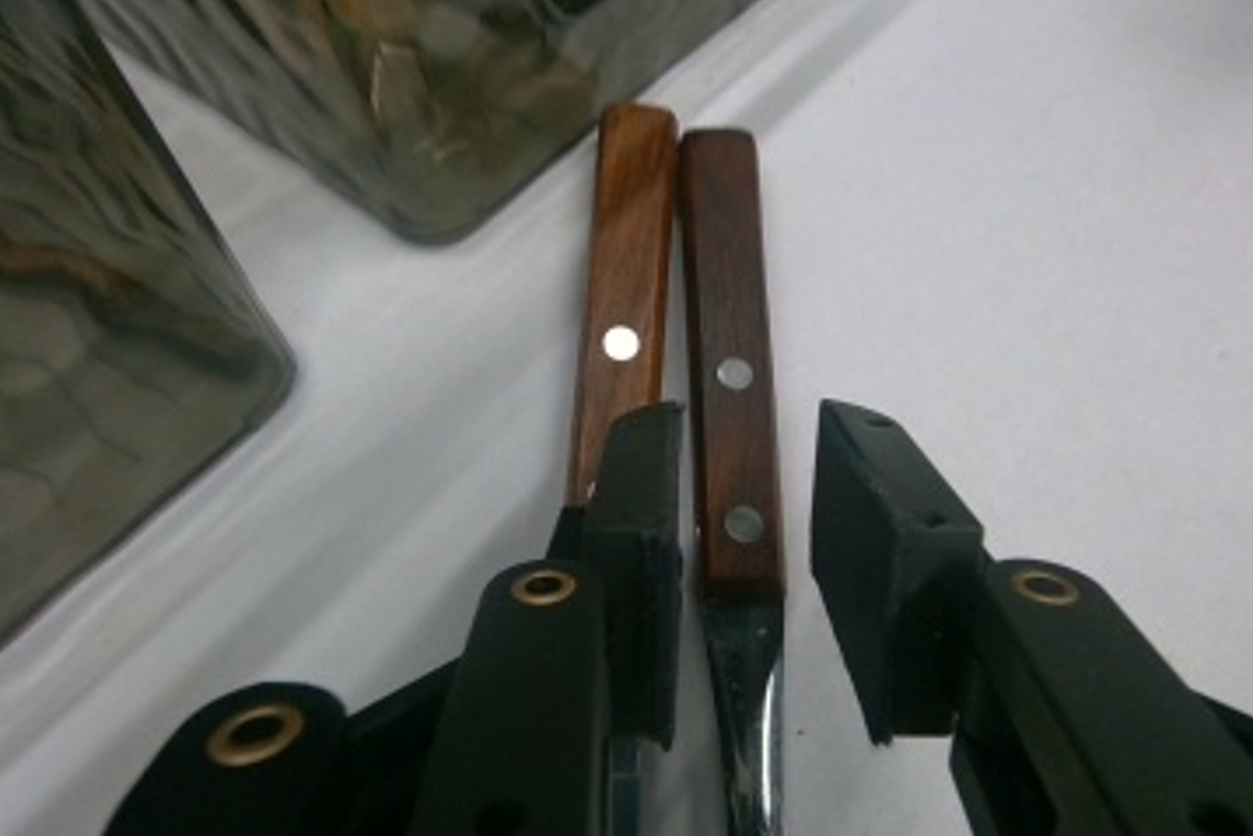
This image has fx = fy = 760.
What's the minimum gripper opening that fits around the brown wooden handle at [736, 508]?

1.3 centimeters

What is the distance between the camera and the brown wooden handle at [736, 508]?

11.8 centimeters

